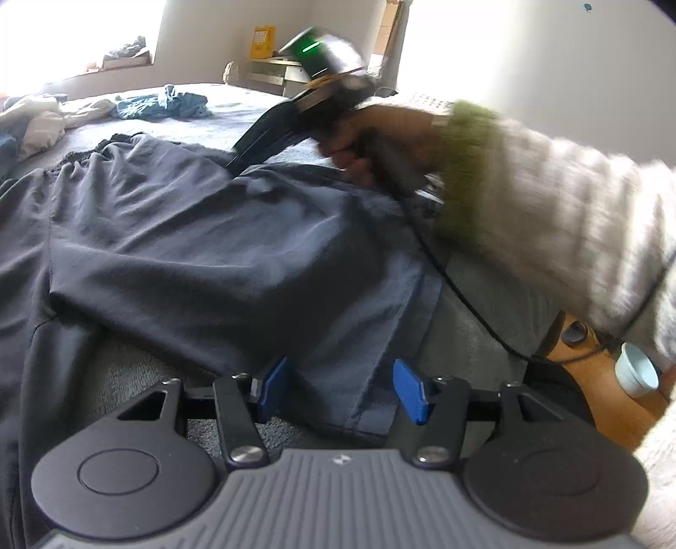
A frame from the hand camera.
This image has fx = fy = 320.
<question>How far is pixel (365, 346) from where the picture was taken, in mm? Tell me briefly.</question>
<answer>Pixel (365, 346) lies at roughly 164 mm from the camera.</answer>
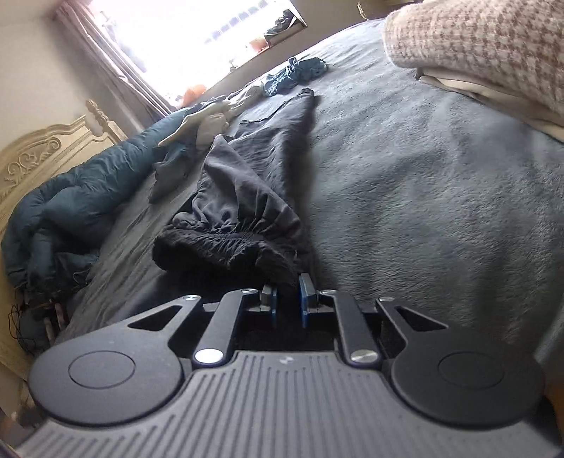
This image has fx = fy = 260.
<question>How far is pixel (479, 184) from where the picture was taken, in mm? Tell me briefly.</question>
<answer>Pixel (479, 184) lies at roughly 154 mm from the camera.</answer>
